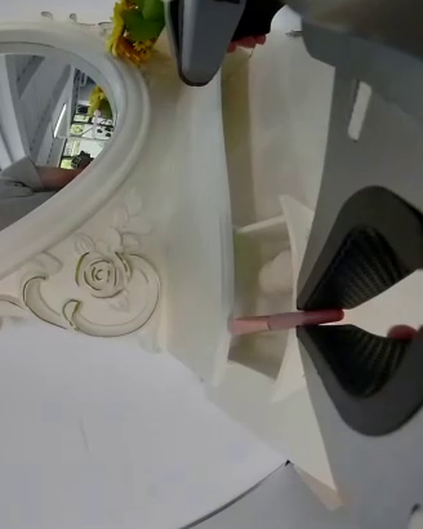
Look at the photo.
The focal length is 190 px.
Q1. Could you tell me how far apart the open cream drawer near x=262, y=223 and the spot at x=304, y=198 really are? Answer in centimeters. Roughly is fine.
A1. approximately 9 cm

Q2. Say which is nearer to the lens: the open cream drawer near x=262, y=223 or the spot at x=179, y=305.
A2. the open cream drawer near x=262, y=223

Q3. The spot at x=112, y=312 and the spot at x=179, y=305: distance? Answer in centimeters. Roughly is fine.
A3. approximately 9 cm

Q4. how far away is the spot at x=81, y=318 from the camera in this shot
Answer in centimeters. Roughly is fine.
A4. approximately 21 cm

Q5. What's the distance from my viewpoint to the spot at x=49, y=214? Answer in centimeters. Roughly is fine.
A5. approximately 20 cm

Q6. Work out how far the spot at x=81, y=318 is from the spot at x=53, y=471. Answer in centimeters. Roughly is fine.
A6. approximately 38 cm

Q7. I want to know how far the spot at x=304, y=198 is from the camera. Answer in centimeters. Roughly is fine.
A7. approximately 22 cm

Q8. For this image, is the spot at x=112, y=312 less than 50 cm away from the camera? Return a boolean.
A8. true

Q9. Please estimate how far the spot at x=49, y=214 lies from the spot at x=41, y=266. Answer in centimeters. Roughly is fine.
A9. approximately 6 cm

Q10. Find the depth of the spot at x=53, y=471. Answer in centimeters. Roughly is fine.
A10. approximately 18 cm

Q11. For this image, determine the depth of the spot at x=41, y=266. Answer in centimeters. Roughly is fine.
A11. approximately 19 cm

